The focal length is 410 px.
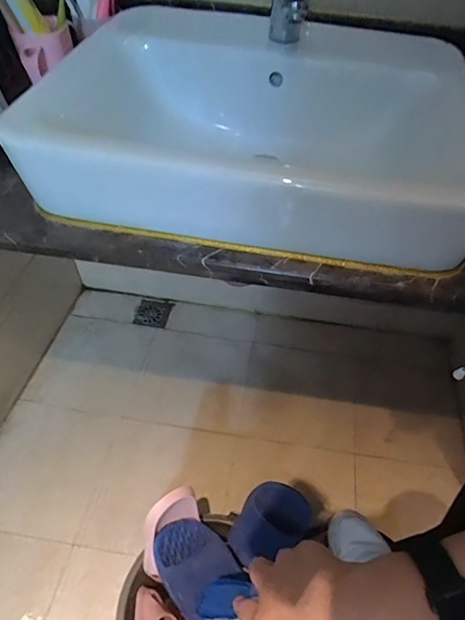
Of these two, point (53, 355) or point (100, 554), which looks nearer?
point (100, 554)

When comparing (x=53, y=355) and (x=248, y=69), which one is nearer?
(x=248, y=69)

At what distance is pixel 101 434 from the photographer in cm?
101.4

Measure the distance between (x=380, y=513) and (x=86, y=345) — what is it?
2.939ft

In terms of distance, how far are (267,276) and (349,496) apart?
71.4cm

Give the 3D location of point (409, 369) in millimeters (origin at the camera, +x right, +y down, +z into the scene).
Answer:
(503, 170, 1128)

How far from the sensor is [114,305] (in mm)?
1295

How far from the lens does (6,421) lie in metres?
1.04

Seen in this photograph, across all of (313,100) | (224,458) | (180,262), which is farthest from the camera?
(224,458)

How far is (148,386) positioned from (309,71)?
82.8cm

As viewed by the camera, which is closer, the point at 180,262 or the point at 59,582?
the point at 180,262

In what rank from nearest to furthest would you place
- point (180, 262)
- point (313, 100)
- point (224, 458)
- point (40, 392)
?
1. point (180, 262)
2. point (313, 100)
3. point (224, 458)
4. point (40, 392)

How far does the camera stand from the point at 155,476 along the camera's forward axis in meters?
0.94

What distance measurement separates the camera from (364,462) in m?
0.98

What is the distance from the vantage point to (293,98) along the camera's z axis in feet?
2.02

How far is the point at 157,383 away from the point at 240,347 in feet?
0.85

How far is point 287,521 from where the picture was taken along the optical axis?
617 mm

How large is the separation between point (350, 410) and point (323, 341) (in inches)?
8.55

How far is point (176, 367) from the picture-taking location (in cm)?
120.5

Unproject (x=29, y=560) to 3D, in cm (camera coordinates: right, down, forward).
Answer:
(-40.9, 50.9, 83.8)

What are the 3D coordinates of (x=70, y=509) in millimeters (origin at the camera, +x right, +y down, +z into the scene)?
(-353, 439, 905)

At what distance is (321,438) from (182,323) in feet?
1.70

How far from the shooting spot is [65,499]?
3.008 ft
